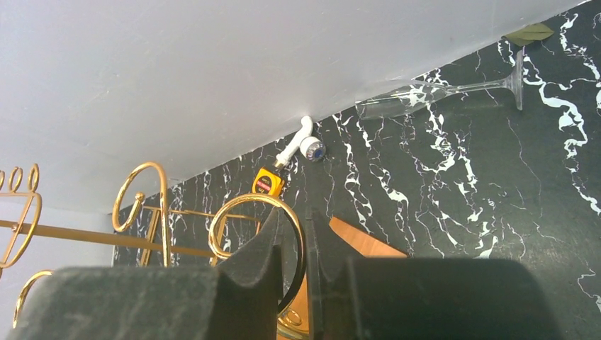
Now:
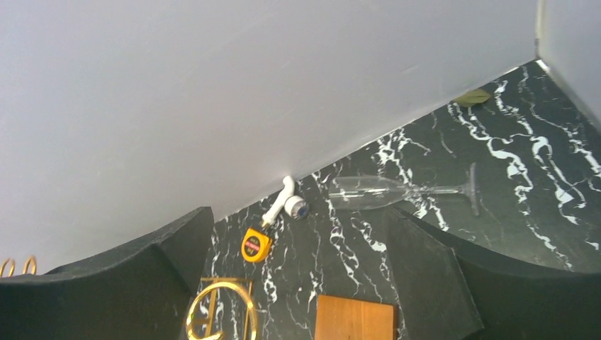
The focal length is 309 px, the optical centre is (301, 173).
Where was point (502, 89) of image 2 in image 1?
[569, 24]
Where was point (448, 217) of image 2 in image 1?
[479, 169]
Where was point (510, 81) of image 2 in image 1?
[582, 14]
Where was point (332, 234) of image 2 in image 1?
[347, 180]
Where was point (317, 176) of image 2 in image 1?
[338, 118]
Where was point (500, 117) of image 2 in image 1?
[561, 59]
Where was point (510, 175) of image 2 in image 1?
[561, 126]
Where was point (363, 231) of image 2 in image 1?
[381, 179]
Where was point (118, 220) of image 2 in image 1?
[130, 147]
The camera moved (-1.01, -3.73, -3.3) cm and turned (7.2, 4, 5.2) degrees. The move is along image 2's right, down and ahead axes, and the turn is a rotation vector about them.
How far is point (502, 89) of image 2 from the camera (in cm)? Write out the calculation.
Same point in image 1: (569, 24)
Lens distortion: small
Without the rotation = (569, 24) rotated by (-7.2, -4, -5.2) degrees = (510, 56)
Disparity in y = 56 - 89 = -33 px
Pixels from centre = 56 - 173 = -117 px
Depth = (focal length * move down - pixels from centre * move ahead) / disparity = (309 * (-3.73) - (-117) * (-3.3)) / (-33) = (-1152.57 - 386.1) / (-33) = -1538.67 / (-33) = 46.6 cm
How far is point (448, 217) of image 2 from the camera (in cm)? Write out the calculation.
Same point in image 1: (479, 169)
Lens distortion: small
Without the rotation = (479, 169) rotated by (-7.2, -4, -5.2) degrees = (453, 193)
Disparity in y = 193 - 217 = -24 px
Pixels from centre = 193 - 173 = 20 px
Depth = (focal length * move down - pixels from centre * move ahead) / disparity = (309 * (-3.73) - 20 * (-3.3)) / (-24) = (-1152.57 - (-66)) / (-24) = -1086.57 / (-24) = 45.3 cm
